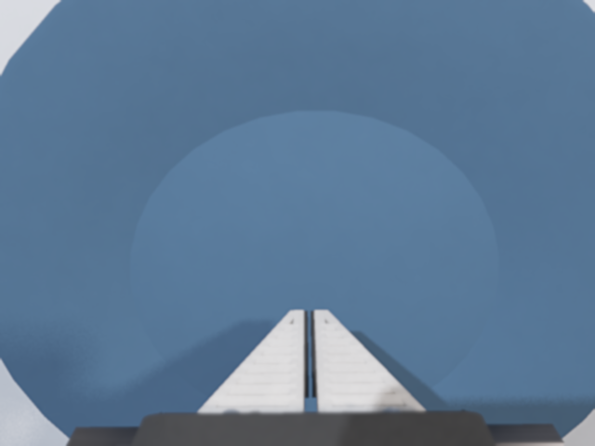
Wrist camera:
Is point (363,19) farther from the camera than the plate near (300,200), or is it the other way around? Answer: The plate near (300,200).
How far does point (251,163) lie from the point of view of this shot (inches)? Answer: 6.1 inches.
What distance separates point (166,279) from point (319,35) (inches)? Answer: 4.3 inches.
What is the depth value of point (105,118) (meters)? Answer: 0.141 meters.
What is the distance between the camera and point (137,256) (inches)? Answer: 6.7 inches.
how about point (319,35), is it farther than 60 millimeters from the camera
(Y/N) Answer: Y.
